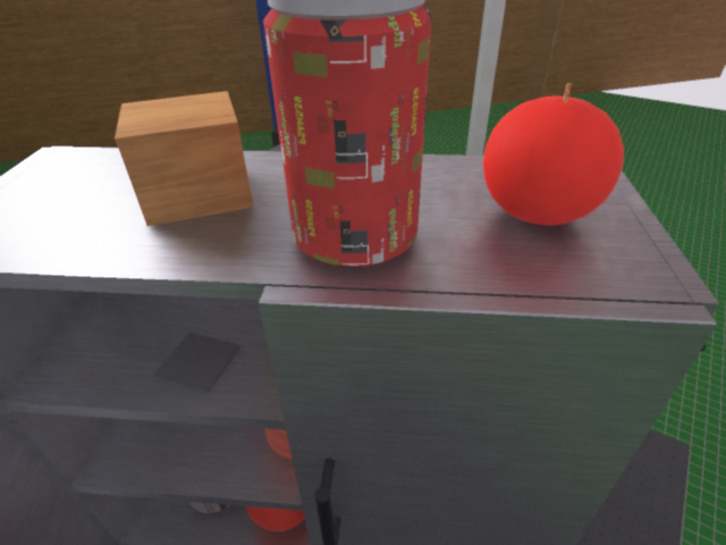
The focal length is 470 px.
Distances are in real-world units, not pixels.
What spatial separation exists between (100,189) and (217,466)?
0.930 feet

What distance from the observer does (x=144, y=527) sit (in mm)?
552

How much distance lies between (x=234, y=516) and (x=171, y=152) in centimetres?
45.4

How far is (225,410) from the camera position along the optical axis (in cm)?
36.0

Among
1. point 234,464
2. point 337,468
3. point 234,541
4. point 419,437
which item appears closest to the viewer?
point 419,437

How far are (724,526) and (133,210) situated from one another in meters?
1.745

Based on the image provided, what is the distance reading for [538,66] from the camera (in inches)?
100.94

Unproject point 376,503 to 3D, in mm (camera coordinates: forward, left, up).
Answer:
(389, -11, -191)

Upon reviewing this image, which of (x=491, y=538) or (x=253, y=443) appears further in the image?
(x=253, y=443)

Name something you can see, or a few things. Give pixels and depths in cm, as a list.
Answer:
- block [184,157]: 29.6 cm

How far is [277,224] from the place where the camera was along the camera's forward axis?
1.032ft

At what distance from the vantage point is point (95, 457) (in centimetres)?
47.7

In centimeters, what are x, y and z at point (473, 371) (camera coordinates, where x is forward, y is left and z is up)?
(27.5, -6.5, -5.8)

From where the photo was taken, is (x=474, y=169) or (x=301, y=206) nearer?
(x=301, y=206)

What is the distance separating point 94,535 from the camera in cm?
50.1

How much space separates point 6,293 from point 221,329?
0.547 ft

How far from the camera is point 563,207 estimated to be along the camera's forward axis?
0.271 meters

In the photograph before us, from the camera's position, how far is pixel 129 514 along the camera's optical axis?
559mm
